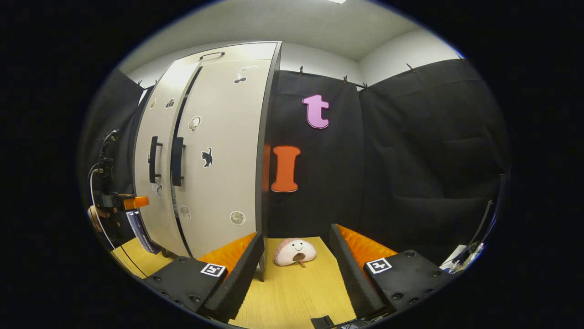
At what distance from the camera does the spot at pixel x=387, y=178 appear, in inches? 31.8 inches.
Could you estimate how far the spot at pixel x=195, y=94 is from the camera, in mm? 349 millimeters.
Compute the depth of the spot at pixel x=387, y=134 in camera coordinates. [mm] 825 millimeters.
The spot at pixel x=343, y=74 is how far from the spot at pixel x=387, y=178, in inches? 64.2 inches.
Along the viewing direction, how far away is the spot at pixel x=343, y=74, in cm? 148.1 centimeters.
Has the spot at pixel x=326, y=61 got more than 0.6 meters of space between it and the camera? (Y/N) Y.
